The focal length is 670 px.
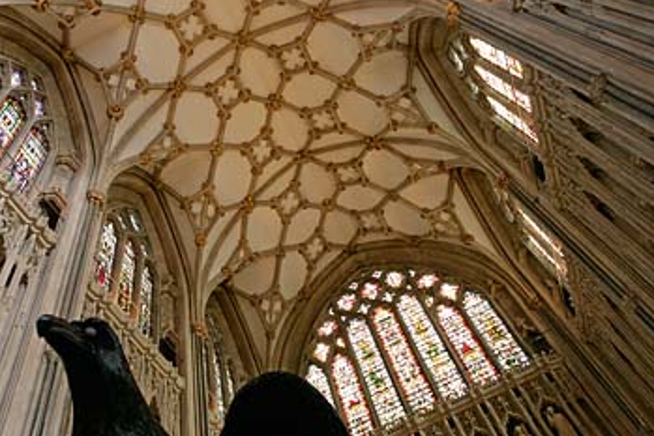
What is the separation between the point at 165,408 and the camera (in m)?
11.3

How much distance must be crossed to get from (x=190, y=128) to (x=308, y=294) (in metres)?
5.67

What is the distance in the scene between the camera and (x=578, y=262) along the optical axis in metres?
11.0

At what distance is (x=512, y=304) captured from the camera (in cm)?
1561

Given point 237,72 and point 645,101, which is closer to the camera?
point 645,101

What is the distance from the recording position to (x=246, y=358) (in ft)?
55.6

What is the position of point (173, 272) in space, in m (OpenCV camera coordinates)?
(-3.53, 1.25, 15.19)

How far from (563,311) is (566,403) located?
1.82 m

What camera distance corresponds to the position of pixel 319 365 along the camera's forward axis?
17.1m

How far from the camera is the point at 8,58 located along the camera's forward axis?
11973 millimetres

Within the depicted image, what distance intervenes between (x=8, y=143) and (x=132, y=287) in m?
3.72

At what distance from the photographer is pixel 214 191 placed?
16.3 metres

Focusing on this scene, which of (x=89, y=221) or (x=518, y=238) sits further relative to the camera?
(x=518, y=238)

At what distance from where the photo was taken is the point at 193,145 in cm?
1537

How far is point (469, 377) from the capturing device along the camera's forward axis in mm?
14818

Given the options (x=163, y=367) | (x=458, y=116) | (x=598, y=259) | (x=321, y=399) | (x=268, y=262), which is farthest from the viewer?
(x=268, y=262)

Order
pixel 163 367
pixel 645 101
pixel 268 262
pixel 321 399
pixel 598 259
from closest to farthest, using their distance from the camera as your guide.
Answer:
pixel 321 399
pixel 645 101
pixel 598 259
pixel 163 367
pixel 268 262

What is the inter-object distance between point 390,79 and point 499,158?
3.49 metres

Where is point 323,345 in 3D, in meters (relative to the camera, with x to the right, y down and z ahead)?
(-0.11, 3.35, 17.54)

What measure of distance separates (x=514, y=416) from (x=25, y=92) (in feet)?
37.1

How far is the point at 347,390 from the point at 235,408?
14073mm

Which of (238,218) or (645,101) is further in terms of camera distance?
(238,218)

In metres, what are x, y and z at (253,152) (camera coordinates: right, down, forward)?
(-1.79, -1.59, 16.22)
